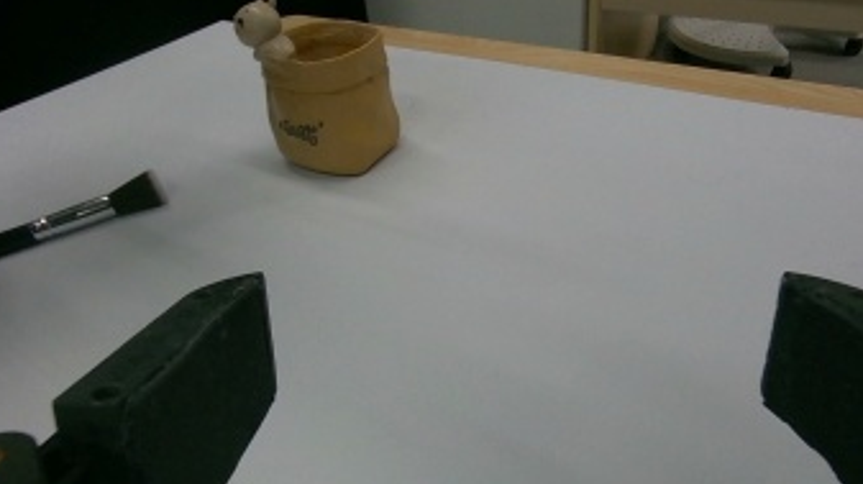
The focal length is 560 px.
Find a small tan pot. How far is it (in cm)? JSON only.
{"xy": [334, 121], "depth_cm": 33.2}
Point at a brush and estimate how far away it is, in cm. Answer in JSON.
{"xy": [139, 195], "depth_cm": 34.8}
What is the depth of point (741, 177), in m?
0.320
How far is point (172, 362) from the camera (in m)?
0.067
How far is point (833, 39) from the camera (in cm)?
186.3
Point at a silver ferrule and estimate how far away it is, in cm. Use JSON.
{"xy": [70, 218], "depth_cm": 33.7}
